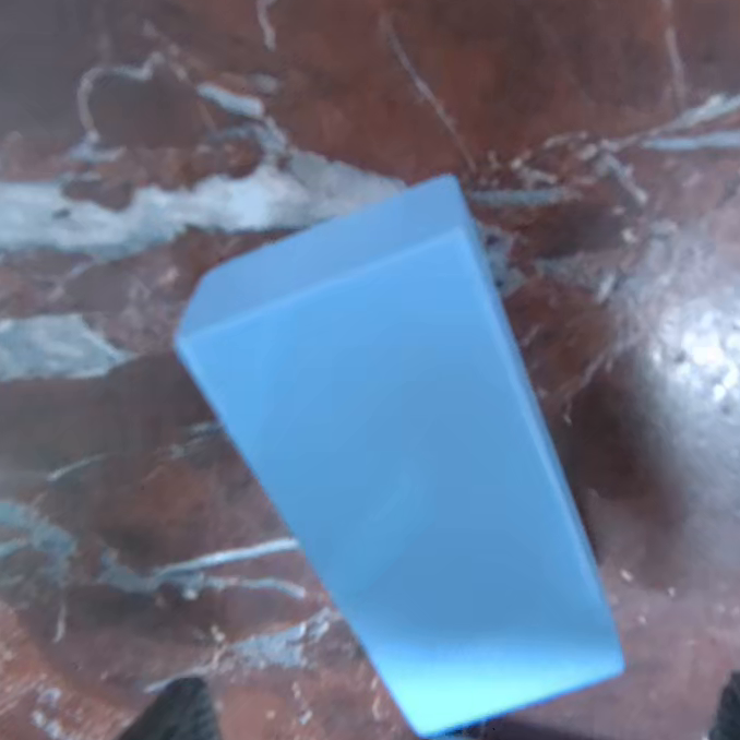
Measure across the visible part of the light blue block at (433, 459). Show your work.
Physical size ≈ 2.8 cm
Opposite edges: (281, 513), (541, 421)
Apparent size = sqrt((541 - 281)^2 + (513 - 421)^2) = 276 px
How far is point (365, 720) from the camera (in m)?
0.116
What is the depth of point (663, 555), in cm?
10.4
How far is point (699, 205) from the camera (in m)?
0.081
